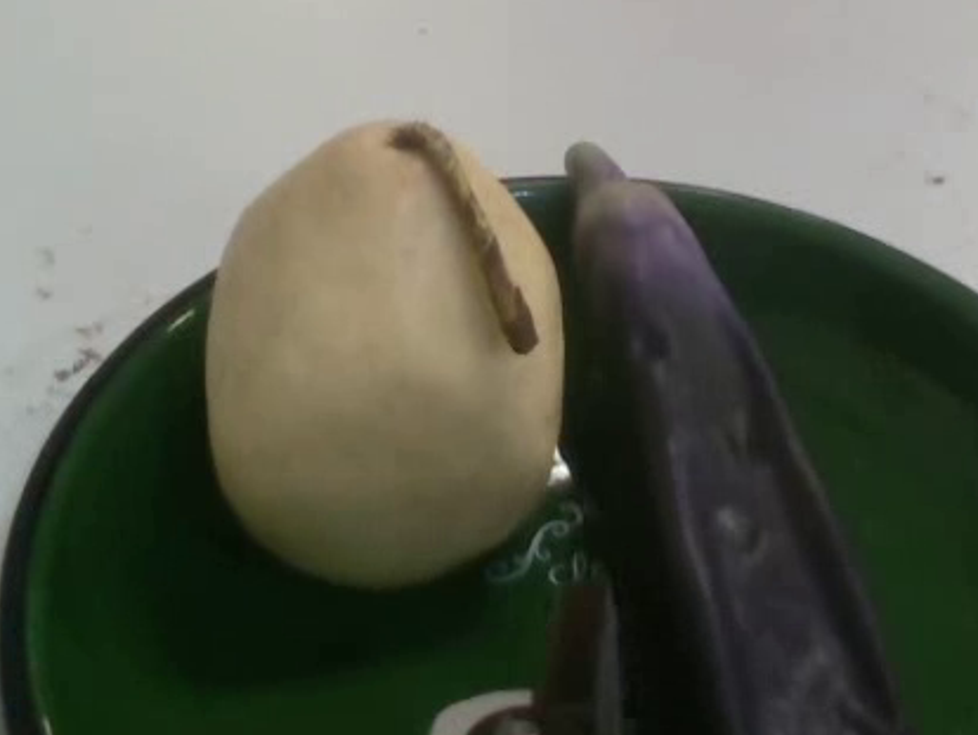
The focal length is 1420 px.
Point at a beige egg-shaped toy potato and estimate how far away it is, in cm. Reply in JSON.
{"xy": [383, 324], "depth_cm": 24.1}
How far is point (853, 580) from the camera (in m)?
0.257
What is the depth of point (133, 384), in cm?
28.1
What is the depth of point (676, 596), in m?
0.253
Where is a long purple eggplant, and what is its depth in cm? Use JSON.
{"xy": [757, 677], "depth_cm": 23.8}
